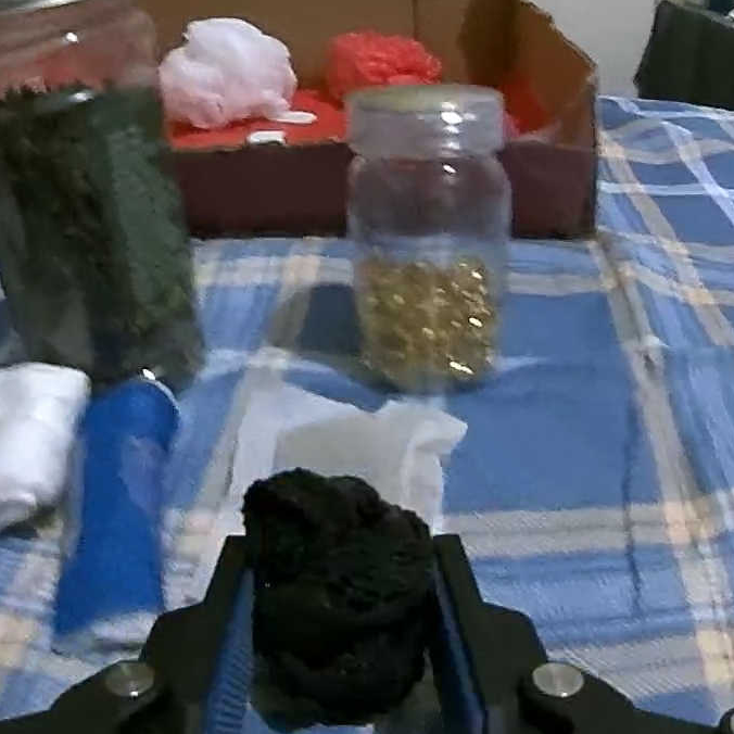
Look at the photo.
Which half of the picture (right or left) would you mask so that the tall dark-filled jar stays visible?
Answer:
Right.
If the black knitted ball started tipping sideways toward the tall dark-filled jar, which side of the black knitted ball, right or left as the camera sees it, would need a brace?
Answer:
Left.
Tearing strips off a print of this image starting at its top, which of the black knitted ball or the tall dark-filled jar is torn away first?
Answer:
The tall dark-filled jar.
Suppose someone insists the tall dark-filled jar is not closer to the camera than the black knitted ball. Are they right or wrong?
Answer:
Right.
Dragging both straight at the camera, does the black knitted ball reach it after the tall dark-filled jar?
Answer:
No.
